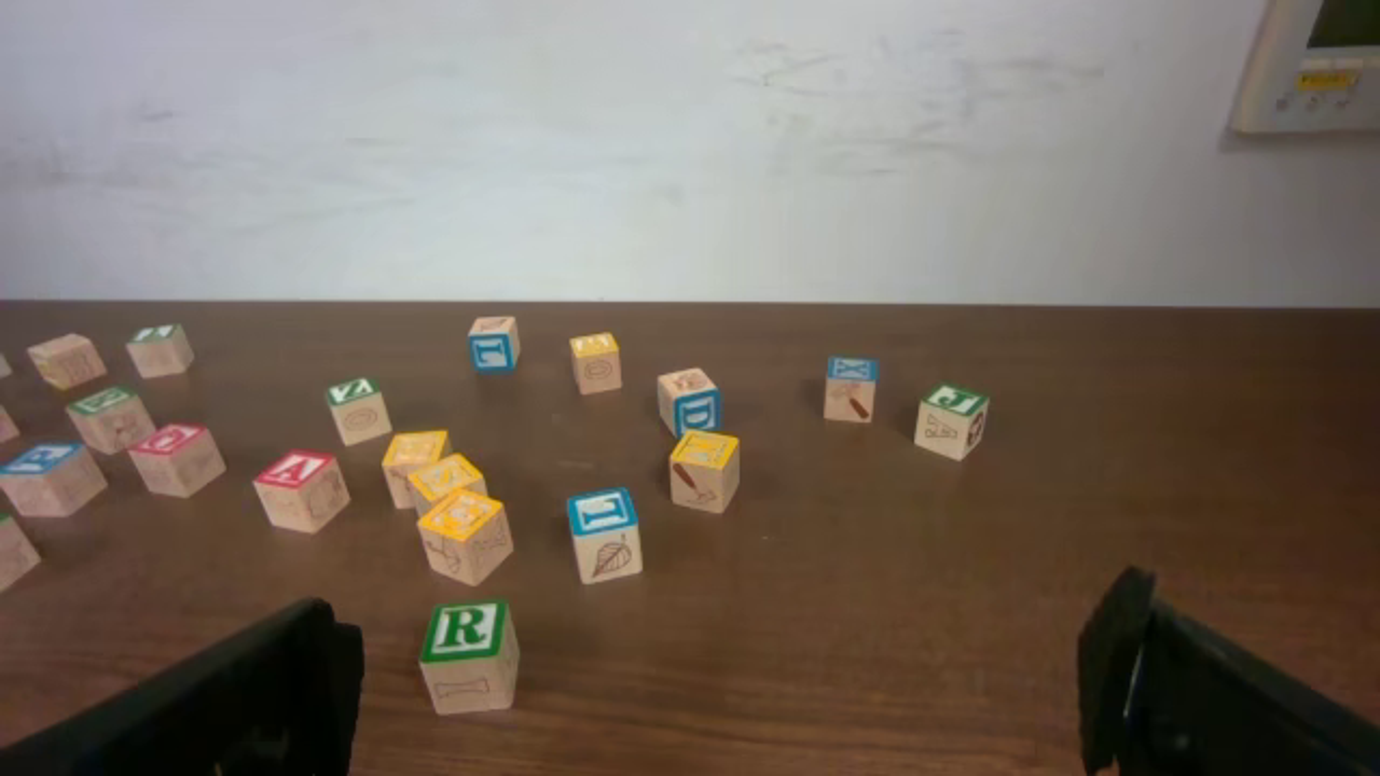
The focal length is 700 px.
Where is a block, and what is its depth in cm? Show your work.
Position in the image: (471, 634)
Edge pixels: (464, 605), (475, 710)
Apparent size = √((475 - 464)² + (710 - 605)²) = 106 px
Actual size ≈ 4.1 cm
Distance = focal length × actual size / apparent size = 700 × 4.1 / 106 = 27.1 cm
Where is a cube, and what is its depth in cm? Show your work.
Position in the image: (600, 509)
Edge pixels: (598, 491), (613, 578)
Apparent size = √((613 - 598)² + (578 - 491)²) = 88 px
Actual size ≈ 4.2 cm
Distance = focal length × actual size / apparent size = 700 × 4.2 / 88 = 33.4 cm
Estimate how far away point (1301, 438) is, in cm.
42.3
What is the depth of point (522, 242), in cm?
63.3
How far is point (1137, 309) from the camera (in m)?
0.598
